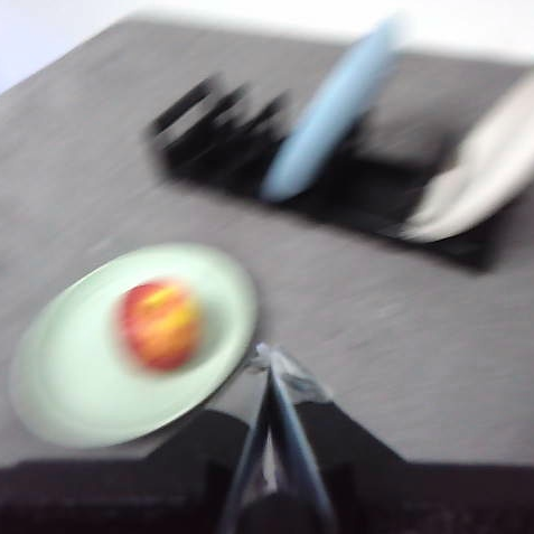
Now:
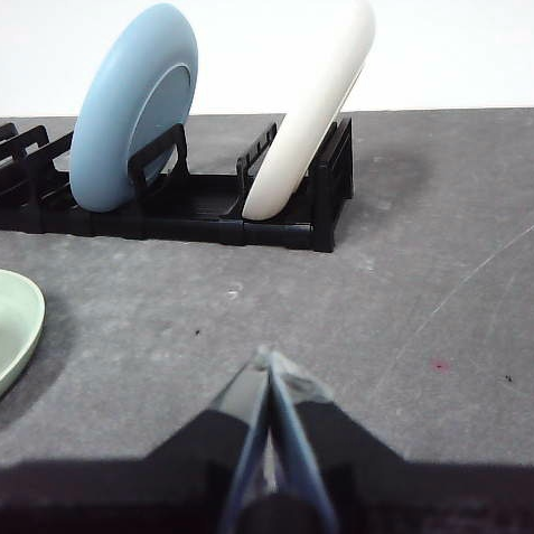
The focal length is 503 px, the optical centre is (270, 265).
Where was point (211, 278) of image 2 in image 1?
[375, 286]
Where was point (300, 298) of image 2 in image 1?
[452, 327]
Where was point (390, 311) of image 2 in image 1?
[531, 362]
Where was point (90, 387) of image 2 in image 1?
hidden
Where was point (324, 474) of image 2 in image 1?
on the gripper
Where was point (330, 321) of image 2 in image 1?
[476, 360]
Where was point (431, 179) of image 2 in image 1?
out of view
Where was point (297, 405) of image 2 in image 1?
on the gripper
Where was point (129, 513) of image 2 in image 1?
on the gripper
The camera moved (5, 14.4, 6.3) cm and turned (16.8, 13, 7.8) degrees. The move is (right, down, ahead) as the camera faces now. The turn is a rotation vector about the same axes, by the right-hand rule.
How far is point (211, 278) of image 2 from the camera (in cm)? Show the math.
Match in image 1: (375, 286)
Lens distortion: small
Without the rotation = (375, 286) rotated by (-16.8, -13, -7.8) degrees = (274, 431)
Parallax in y = 431 - 278 = 153 px
Pixels from centre = 431 - 265 = 166 px
Depth = (focal length × move down - pixels from centre × move ahead) / parallax = (503 × 14.4 - 166 × 6.3) / 153 = (7243.2 - 1045.8) / 153 = 6197.4 / 153 = 40.5 cm
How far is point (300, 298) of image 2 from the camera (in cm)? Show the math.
Match in image 1: (452, 327)
Lens distortion: small
Without the rotation = (452, 327) rotated by (-16.8, -13, -7.8) degrees = (356, 460)
Parallax in y = 460 - 298 = 162 px
Pixels from centre = 460 - 265 = 195 px
Depth = (focal length × move down - pixels from centre × move ahead) / parallax = (503 × 14.4 - 195 × 6.3) / 162 = (7243.2 - 1228.5) / 162 = 6014.7 / 162 = 37.1 cm
